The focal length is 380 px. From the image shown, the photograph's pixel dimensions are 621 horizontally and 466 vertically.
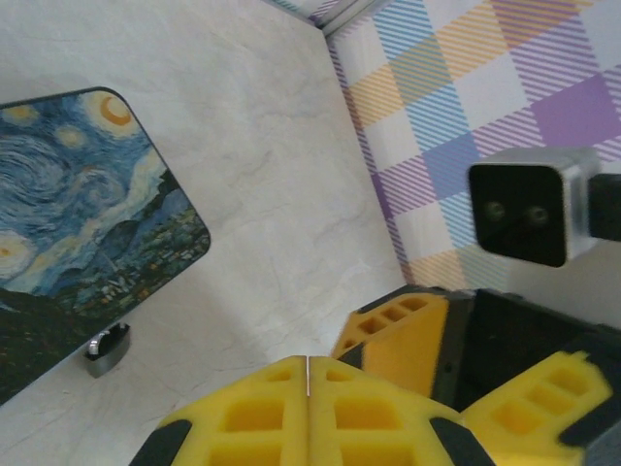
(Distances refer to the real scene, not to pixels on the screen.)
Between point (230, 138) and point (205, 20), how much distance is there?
0.506ft

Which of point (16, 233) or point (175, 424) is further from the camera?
point (16, 233)

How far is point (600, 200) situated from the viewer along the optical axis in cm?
12.8

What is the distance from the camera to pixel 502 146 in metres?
0.594

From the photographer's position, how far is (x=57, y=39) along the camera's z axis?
1.015 feet

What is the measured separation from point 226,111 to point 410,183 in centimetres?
38.2

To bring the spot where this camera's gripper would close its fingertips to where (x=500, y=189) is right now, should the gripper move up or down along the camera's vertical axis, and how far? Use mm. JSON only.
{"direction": "up", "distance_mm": 53}

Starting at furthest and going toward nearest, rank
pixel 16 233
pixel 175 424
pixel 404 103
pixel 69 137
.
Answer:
1. pixel 404 103
2. pixel 69 137
3. pixel 16 233
4. pixel 175 424

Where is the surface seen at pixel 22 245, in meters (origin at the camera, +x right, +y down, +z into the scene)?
(-0.140, 0.005, 0.187)

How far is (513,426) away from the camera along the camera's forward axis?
0.105 metres

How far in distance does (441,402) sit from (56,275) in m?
0.199

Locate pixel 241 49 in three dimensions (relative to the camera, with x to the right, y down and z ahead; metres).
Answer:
(-0.083, -0.240, 0.490)

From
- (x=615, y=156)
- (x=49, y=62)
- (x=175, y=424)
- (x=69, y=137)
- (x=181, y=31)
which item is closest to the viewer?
(x=175, y=424)

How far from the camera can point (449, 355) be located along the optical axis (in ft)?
0.557

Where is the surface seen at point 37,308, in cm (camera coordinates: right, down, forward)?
(-13.1, 3.6, 18.4)

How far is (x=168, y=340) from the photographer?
30.7cm

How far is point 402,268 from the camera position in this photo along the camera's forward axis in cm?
72.0

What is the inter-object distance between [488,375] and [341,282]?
1.127 feet

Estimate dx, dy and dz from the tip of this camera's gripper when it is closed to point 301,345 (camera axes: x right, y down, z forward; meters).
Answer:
(-0.005, 0.087, 0.325)

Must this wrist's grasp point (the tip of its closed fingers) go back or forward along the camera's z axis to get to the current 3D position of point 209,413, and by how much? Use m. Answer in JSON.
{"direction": "back", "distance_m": 0.028}

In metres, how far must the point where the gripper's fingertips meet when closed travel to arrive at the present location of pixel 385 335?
0.062

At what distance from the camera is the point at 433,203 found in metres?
0.671

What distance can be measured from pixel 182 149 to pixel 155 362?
199mm

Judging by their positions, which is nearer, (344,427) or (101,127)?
(344,427)

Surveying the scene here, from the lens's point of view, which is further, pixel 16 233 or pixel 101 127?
pixel 101 127

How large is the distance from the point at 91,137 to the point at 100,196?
38 mm

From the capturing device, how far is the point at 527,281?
0.163 metres
